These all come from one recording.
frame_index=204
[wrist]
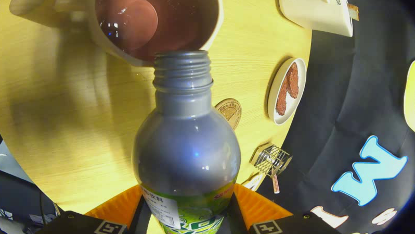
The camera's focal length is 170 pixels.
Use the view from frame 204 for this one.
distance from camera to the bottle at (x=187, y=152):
7.1 cm
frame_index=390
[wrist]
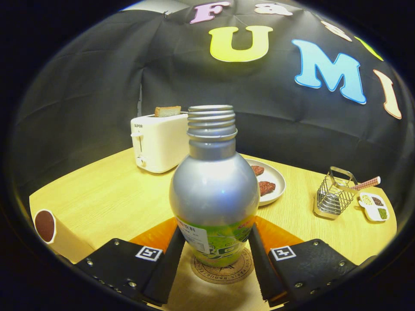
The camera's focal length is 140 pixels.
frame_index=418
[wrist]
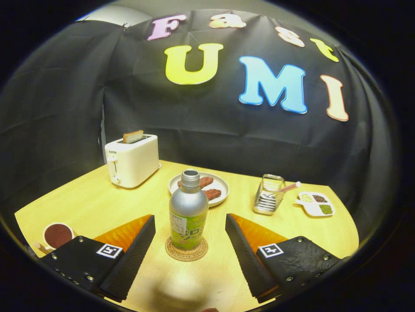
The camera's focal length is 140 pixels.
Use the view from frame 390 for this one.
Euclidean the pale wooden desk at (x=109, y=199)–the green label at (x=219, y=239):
30.9 cm
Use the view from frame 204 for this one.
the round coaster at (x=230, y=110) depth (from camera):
33.0 cm
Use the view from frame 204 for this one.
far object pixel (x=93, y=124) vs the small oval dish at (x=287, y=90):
the small oval dish at (x=287, y=90)
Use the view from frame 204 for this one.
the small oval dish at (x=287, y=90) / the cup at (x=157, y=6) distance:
40.4 cm
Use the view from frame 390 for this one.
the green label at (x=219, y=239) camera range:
8.2 cm
